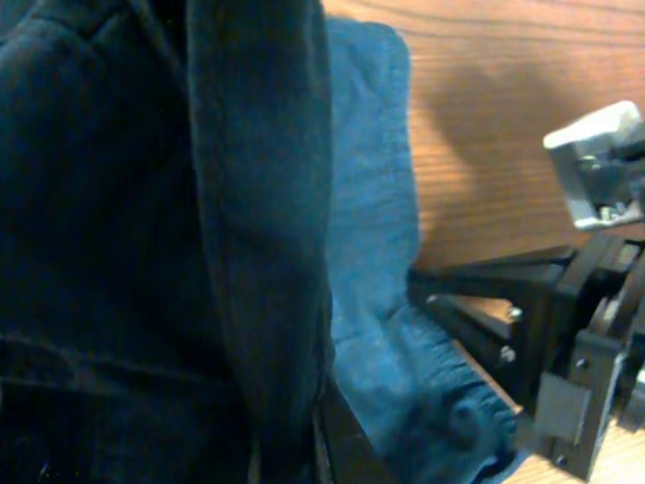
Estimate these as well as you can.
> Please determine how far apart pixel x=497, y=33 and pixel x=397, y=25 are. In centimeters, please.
7.6 cm
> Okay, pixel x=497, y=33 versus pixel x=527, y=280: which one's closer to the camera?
pixel x=527, y=280
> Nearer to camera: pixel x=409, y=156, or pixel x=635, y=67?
pixel x=409, y=156
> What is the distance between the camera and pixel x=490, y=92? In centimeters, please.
30.1 cm
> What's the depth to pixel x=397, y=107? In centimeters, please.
27.1 cm
